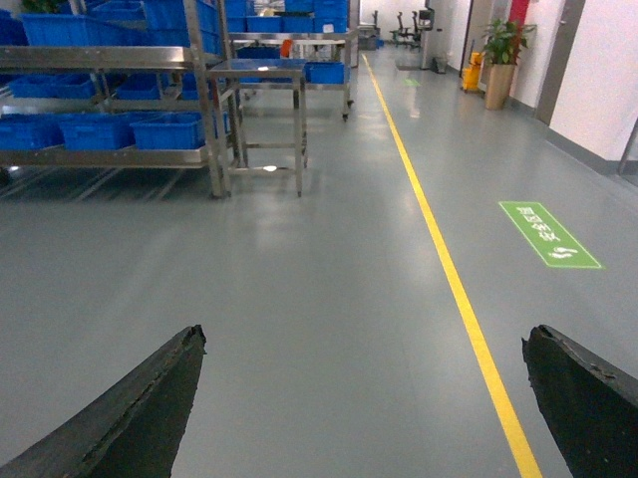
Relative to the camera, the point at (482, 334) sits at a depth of 1.5 m.
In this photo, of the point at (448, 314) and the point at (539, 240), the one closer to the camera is the point at (448, 314).
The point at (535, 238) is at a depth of 2.2 m.
